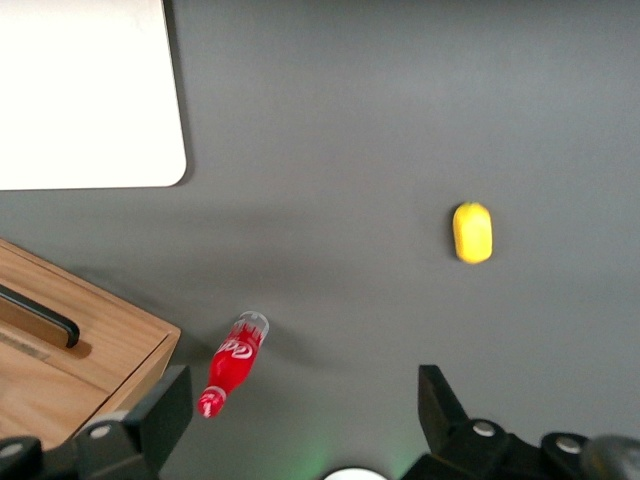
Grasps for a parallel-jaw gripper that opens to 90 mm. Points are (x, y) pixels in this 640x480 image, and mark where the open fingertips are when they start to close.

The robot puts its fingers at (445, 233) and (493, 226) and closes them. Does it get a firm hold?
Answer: Yes

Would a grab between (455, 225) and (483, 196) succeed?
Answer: No

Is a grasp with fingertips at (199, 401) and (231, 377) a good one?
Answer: Yes

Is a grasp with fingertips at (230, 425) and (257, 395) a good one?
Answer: No

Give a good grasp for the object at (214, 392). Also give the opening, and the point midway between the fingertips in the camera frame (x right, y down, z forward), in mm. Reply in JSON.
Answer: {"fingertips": [[197, 371], [241, 406]], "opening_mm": 70, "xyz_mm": [-127, 180, 465]}

